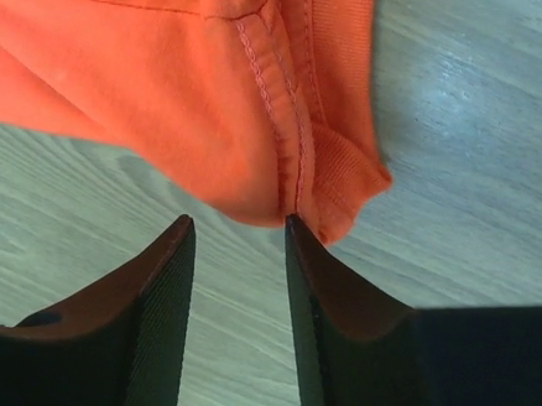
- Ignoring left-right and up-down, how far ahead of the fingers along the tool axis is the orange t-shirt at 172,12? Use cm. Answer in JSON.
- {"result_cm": 4.4}
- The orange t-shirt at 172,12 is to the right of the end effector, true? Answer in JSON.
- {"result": false}
